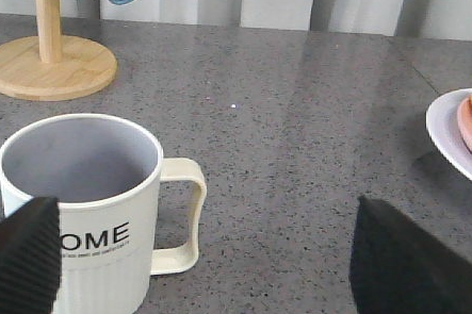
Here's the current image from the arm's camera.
Input: Measured only along the gripper's pointing direction, how far away from the fingertips is the cup at <104, 168>, in inches? Number only.
Output: 7.4
